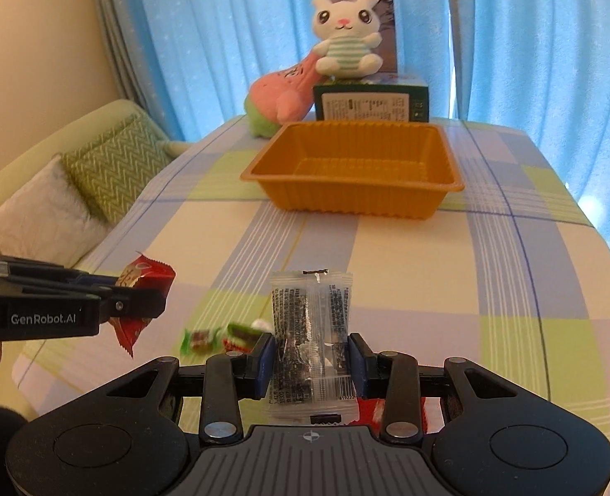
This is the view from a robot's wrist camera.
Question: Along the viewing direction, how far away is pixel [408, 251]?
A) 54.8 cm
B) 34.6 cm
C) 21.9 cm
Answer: B

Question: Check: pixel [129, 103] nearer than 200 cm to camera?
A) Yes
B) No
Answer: A

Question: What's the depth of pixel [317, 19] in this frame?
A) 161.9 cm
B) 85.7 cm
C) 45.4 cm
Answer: C

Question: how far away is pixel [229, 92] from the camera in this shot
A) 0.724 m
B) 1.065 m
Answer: B

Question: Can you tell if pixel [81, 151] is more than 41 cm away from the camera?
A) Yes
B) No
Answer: A

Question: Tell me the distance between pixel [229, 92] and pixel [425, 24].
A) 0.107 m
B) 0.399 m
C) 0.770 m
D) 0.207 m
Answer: C

